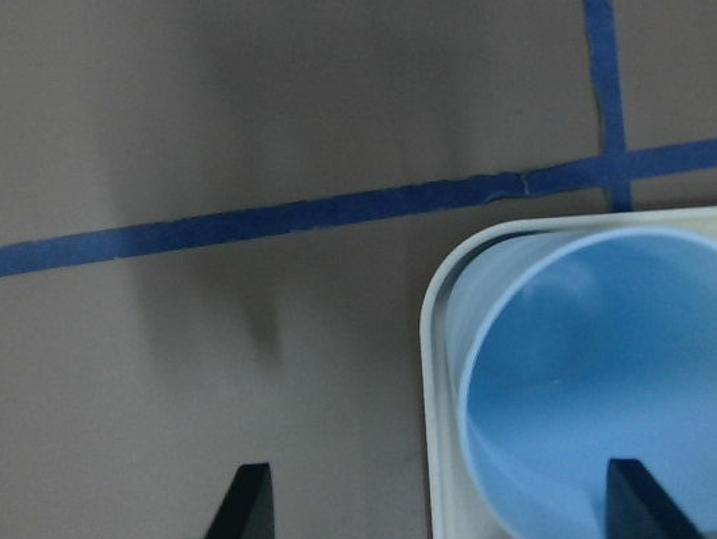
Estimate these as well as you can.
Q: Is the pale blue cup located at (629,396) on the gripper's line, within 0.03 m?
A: No.
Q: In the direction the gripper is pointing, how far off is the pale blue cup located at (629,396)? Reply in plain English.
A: Projected onto the approach axis, the distance from the fingertips to the pale blue cup located at (629,396) comes to 2.8 cm.
